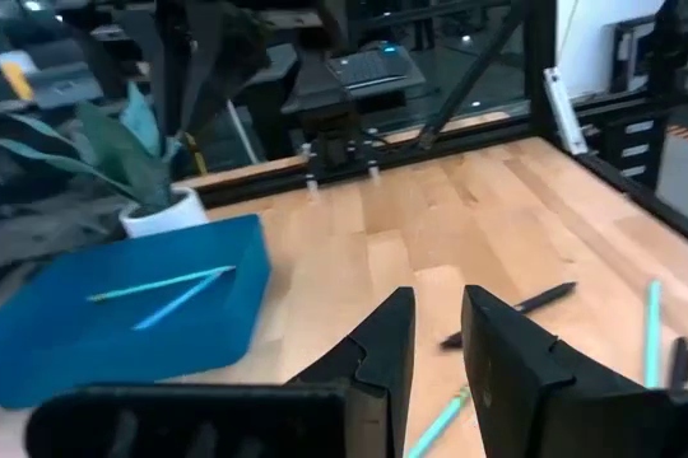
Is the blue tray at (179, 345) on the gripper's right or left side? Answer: The blue tray at (179, 345)? left.
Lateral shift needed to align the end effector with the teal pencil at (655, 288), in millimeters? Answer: Something like 218 mm right.
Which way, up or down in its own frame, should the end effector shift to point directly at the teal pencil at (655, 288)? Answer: You'd move down.
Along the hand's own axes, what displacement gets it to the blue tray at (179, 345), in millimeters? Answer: The hand-frame displacement from the fingertips to the blue tray at (179, 345) is 207 mm left, 160 mm down and 207 mm forward.
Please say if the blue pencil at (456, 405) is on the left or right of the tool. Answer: The answer is right.
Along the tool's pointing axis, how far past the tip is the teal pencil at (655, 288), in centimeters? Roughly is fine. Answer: I'd say 24 cm.
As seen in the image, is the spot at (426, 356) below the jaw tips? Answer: Yes.
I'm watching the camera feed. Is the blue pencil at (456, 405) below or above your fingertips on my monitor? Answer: In the image, the blue pencil at (456, 405) is below the fingertips.
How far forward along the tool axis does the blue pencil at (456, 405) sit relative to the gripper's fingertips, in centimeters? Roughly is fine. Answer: Still 15 cm.
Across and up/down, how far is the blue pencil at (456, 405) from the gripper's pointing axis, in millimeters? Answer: The gripper should go 30 mm right and 170 mm down.
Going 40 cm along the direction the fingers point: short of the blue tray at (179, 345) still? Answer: No.
